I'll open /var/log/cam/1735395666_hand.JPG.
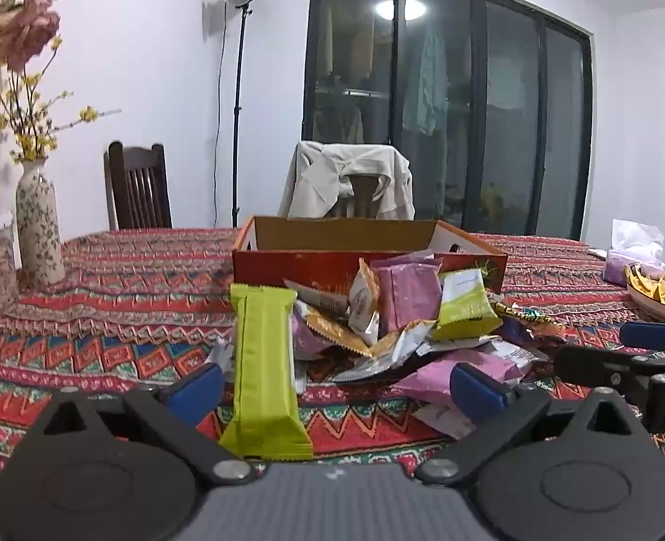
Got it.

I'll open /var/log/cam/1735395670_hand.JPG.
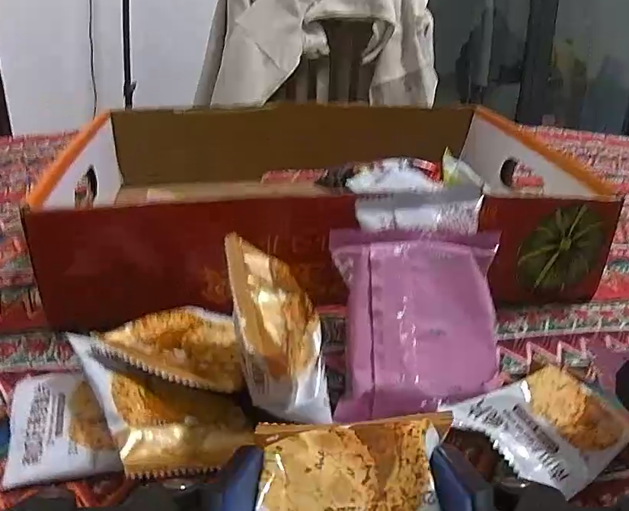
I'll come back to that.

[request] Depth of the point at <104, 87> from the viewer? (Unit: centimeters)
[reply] About 170.0 cm.
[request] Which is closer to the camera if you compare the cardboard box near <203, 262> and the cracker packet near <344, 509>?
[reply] the cracker packet
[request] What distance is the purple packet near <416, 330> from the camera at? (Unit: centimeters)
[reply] 23.2 cm or so.
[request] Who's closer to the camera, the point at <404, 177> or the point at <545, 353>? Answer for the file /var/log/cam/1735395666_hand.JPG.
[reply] The nearer one is the point at <545, 353>.
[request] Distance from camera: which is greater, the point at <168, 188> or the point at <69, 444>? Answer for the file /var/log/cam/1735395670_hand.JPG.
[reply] The farther one is the point at <168, 188>.
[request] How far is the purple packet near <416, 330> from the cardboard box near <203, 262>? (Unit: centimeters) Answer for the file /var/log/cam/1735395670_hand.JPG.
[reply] I get 10.8 cm.
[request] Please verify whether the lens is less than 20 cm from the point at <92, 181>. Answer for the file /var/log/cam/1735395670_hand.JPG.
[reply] nope
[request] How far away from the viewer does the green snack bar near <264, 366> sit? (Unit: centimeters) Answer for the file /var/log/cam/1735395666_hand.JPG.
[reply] Its depth is about 22.2 cm.
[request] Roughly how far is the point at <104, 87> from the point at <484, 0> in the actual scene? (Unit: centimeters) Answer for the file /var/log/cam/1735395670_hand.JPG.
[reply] I get 163.2 cm.
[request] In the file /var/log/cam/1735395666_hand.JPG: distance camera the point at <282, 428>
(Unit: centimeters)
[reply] About 19.1 cm from the camera.
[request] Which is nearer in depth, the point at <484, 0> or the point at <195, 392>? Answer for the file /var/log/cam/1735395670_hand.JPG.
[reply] The point at <195, 392>.
